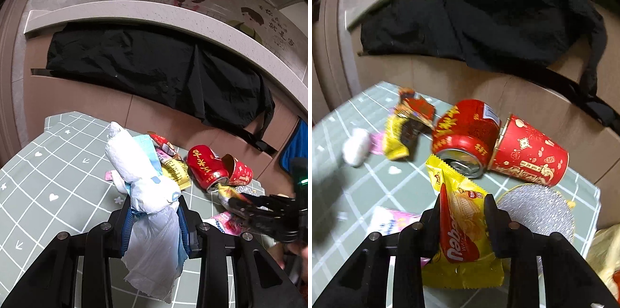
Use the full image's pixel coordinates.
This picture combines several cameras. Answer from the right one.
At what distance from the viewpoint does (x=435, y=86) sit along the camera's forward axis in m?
0.279

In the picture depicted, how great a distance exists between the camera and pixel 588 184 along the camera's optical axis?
172 mm

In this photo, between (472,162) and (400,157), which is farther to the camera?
(400,157)

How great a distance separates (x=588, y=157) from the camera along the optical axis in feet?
0.539

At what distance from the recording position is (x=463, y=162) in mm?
149

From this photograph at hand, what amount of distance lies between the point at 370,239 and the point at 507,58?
228 mm

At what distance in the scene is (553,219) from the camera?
13.0 cm

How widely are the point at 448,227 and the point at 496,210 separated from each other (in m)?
0.036

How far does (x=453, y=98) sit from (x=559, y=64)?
201 mm

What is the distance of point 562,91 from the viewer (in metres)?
0.148

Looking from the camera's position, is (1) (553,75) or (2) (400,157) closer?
(1) (553,75)

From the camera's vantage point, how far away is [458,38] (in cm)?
15.9

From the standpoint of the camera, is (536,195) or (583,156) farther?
(583,156)

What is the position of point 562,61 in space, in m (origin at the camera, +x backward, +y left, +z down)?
(-0.119, -0.115, -0.112)

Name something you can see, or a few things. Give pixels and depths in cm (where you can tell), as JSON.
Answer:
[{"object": "red can", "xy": [466, 137], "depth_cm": 14.4}, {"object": "red snack wrapper", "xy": [418, 108], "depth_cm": 21.0}, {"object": "yellowish plastic bag", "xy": [618, 255]}, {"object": "white wad", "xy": [355, 147], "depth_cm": 16.4}, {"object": "silver disc", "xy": [537, 210], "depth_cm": 13.6}, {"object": "yellow Nabati wafer wrapper", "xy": [463, 227]}]

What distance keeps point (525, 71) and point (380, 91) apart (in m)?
0.366

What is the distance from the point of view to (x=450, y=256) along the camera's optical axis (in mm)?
72

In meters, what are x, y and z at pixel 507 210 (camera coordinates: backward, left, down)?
(-0.139, -0.043, 0.058)
